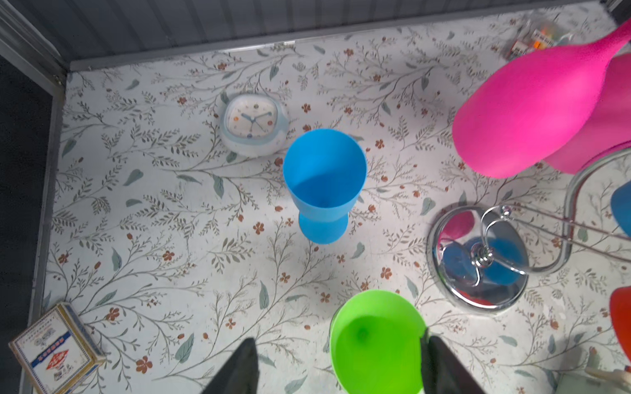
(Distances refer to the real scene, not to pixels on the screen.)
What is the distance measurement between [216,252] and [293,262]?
111mm

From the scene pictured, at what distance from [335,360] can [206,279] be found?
0.790 feet

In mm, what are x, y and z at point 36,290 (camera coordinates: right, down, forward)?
(-375, 117, 421)

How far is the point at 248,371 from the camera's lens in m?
0.086

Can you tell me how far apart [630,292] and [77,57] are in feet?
2.766

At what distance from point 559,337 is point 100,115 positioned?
0.774 m

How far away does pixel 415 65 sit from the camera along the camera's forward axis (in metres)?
0.528

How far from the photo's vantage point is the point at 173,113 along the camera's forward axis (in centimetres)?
49.9

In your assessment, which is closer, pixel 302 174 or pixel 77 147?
pixel 302 174

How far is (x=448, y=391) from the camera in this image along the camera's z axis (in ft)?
0.232

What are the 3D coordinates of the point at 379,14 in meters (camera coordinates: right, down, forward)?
(0.138, -0.362, 0.580)

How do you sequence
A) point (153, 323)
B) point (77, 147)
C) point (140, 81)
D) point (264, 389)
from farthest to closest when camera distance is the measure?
point (140, 81) > point (77, 147) > point (153, 323) > point (264, 389)

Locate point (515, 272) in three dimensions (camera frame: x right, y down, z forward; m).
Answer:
(0.287, 0.100, 0.379)

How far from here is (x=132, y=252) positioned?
1.392 feet

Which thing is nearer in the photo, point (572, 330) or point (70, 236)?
point (572, 330)

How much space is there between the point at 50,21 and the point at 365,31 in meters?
0.538

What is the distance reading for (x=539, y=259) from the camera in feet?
1.324

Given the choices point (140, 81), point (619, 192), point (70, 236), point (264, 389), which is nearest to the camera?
point (619, 192)

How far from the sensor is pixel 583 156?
24.9cm

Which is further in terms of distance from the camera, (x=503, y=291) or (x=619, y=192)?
(x=503, y=291)

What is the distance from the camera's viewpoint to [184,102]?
19.91 inches

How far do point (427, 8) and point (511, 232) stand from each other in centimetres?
47.4

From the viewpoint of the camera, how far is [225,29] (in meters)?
0.557
